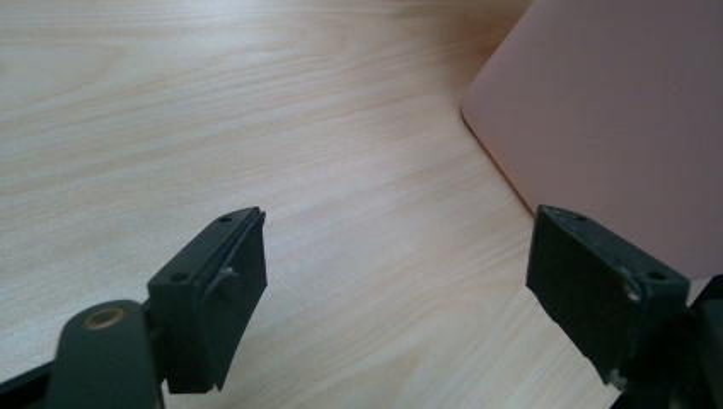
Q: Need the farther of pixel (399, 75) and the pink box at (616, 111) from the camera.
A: It would be pixel (399, 75).
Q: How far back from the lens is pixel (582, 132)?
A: It's 18.0 cm away.
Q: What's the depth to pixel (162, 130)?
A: That's 16.5 cm.
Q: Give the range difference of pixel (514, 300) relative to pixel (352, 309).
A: 3.2 cm farther.
